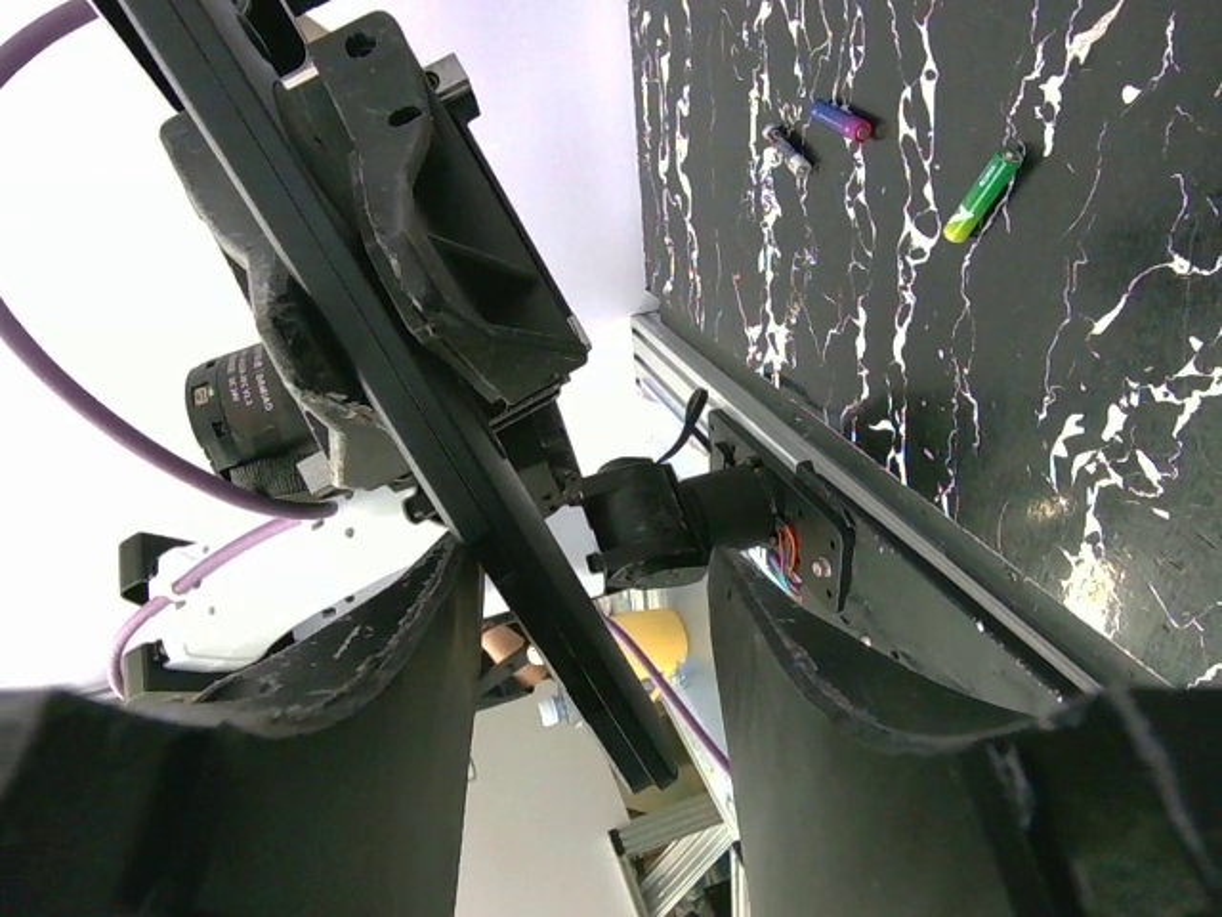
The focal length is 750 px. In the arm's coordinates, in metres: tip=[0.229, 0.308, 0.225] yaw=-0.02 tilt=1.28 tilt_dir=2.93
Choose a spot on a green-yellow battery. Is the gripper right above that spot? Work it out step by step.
Green-yellow battery: pixel (982, 197)
Where the gripper would land: right of the picture
Error right in the picture: about -0.142 m
Error up in the picture: about 0.003 m
Picture right, in the arm's axes = (cos(yaw), sin(yaw)) = (cos(-0.02), sin(-0.02)) = (1.000, -0.020)
Picture up, in the arm's axes = (-sin(yaw), cos(yaw)) = (0.020, 1.000)
Move = error right * picture right + error up * picture up = -0.142 * (1.000, -0.020) + 0.003 * (0.020, 1.000) = (-0.142, 0.006) m
Goal = tip + move = (0.229, 0.308) + (-0.142, 0.006) = (0.087, 0.314) m
Distance to move = sqrt((-0.142)^2 + 0.006^2) = 0.142 m
Lined up (within 0.02 m)? 0.142 >= 0.02, so no
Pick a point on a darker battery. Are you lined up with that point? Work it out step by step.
Darker battery: pixel (787, 144)
Where the gripper would land: right of the picture
Error right in the picture: about -0.298 m
Error up in the picture: about -0.020 m
Picture right, in the arm's axes = (cos(yaw), sin(yaw)) = (cos(-0.02), sin(-0.02)) = (1.000, -0.020)
Picture up, in the arm's axes = (-sin(yaw), cos(yaw)) = (0.020, 1.000)
Move = error right * picture right + error up * picture up = -0.298 * (1.000, -0.020) + (-0.020) * (0.020, 1.000) = (-0.298, -0.014) m
Goal = tip + move = (0.229, 0.308) + (-0.298, -0.014) = (-0.069, 0.294) m
Distance to move = sqrt((-0.298)^2 + (-0.014)^2) = 0.298 m
Lined up (within 0.02 m)? 0.298 >= 0.02, so no
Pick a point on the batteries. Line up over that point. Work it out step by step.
Batteries: pixel (837, 119)
Where the gripper would land: right of the picture
Error right in the picture: about -0.248 m
Error up in the picture: about 0.006 m
Picture right, in the arm's axes = (cos(yaw), sin(yaw)) = (cos(-0.02), sin(-0.02)) = (1.000, -0.020)
Picture up, in the arm's axes = (-sin(yaw), cos(yaw)) = (0.020, 1.000)
Move = error right * picture right + error up * picture up = -0.248 * (1.000, -0.020) + 0.006 * (0.020, 1.000) = (-0.248, 0.011) m
Goal = tip + move = (0.229, 0.308) + (-0.248, 0.011) = (-0.019, 0.319) m
Distance to move = sqrt((-0.248)^2 + 0.011^2) = 0.248 m
Lined up to begin with (within 0.02 m)? 0.248 >= 0.02, so no
